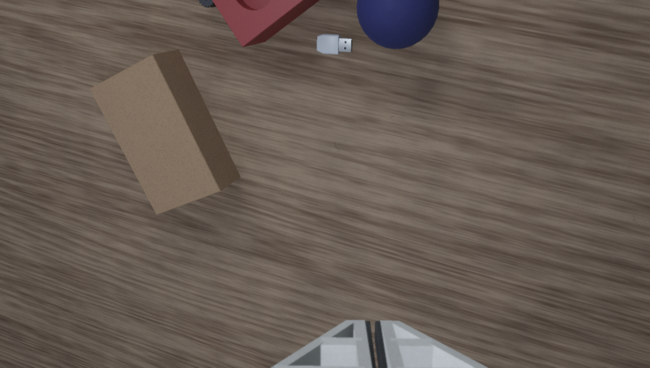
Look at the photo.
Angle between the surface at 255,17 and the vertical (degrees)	90°
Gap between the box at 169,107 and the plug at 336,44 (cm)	14 centimeters
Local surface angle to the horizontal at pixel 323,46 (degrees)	3°
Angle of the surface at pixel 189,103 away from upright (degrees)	0°
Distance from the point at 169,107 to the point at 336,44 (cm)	17 centimeters
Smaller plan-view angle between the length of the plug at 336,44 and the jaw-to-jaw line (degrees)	1°
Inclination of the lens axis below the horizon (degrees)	63°
